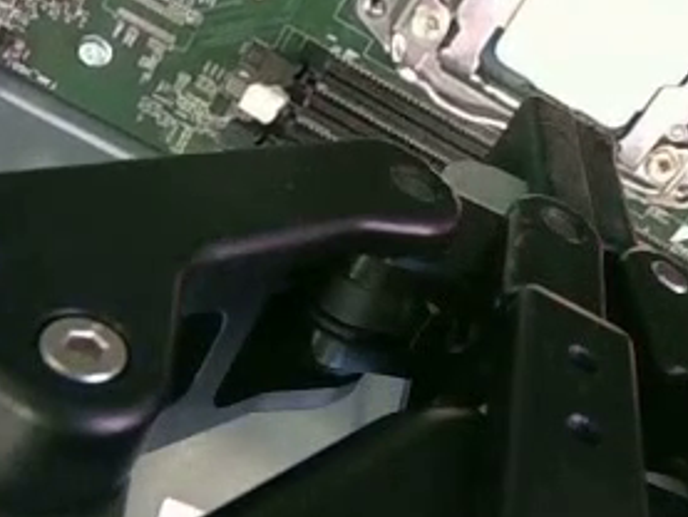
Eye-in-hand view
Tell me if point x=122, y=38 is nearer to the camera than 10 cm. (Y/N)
N

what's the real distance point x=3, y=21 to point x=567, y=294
Looks like 19.1 cm.

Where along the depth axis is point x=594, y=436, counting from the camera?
It's roughly 8.2 cm from the lens.

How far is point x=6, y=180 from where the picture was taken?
Approximately 8.6 cm.

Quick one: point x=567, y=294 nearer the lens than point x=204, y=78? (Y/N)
Y

